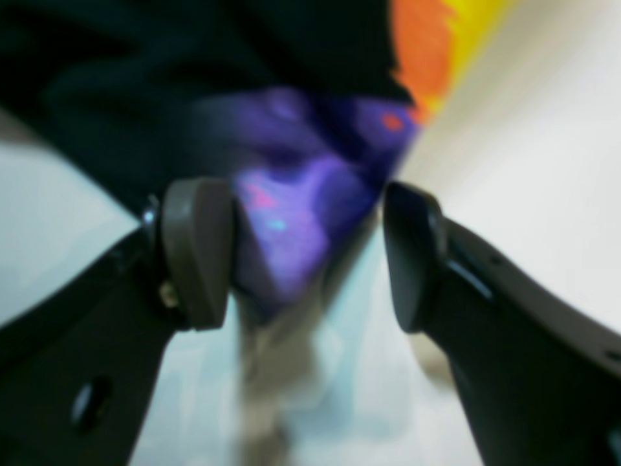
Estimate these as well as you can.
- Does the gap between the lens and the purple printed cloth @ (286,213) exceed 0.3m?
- nope
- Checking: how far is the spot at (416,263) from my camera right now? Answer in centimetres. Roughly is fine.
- 9cm
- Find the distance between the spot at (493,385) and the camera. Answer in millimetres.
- 69mm
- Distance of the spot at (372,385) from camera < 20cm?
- yep
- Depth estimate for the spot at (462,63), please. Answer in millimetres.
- 119mm
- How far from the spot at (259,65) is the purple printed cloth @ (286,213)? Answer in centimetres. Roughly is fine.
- 6cm
